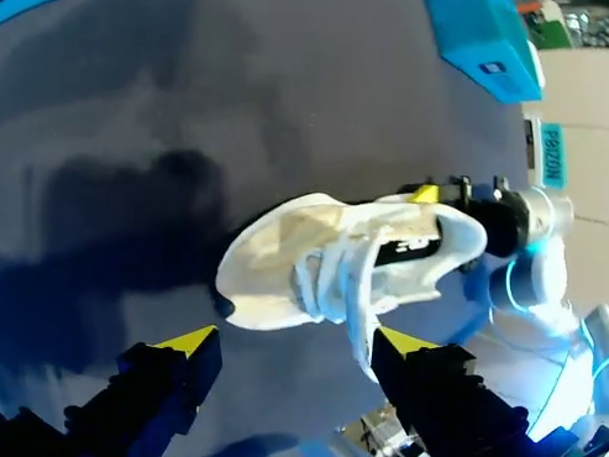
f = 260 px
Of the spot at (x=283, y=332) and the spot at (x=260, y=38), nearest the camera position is the spot at (x=260, y=38).
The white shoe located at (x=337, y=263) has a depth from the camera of 7.4 in.
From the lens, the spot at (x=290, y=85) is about 9.3 in away.
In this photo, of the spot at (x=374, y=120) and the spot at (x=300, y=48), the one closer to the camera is the spot at (x=300, y=48).
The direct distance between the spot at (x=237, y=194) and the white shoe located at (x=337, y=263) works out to 4.3 in.
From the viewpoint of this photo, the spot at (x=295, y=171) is 10.0 in away.
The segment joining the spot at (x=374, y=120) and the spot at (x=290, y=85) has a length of 4.6 in.
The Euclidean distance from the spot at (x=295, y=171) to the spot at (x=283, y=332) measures 6.9 in.
